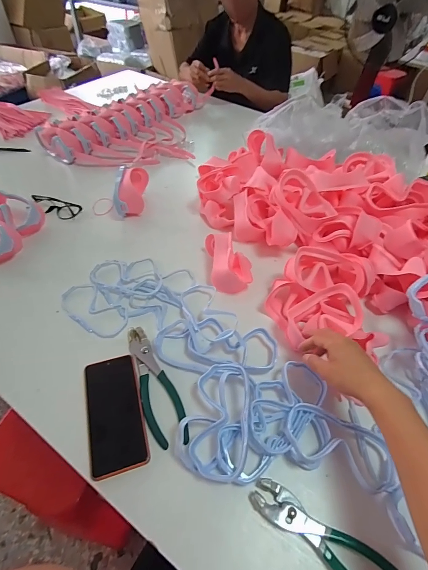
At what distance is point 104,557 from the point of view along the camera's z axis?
93.2cm

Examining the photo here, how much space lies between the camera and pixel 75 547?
0.940m

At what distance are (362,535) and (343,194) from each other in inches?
24.51

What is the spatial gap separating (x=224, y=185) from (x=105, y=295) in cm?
37.4

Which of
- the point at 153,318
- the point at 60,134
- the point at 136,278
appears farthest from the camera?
the point at 60,134

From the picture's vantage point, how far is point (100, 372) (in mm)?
480

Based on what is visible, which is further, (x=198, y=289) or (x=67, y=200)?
(x=67, y=200)

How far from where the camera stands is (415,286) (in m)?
0.483

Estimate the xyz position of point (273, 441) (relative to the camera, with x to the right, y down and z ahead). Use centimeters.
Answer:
(8.4, 21.9, 42.4)

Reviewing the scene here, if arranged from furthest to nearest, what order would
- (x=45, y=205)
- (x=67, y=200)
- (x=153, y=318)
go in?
(x=67, y=200)
(x=45, y=205)
(x=153, y=318)

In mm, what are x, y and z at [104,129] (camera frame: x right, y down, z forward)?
(-334, -477, 926)

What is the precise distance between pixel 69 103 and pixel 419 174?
48.83 inches

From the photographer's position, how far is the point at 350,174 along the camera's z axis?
0.659 metres

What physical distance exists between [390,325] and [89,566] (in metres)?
1.116

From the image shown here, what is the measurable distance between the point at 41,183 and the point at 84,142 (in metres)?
0.177

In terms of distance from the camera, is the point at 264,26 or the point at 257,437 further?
the point at 264,26

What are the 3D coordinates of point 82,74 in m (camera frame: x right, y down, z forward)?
(-0.991, -1.587, 2.268)

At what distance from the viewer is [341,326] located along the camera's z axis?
509 millimetres

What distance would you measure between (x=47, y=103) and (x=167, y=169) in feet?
2.250

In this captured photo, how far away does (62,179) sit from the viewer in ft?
3.082

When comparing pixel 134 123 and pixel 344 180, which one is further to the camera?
pixel 134 123

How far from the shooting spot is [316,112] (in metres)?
0.882

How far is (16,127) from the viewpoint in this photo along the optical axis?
38.95 inches
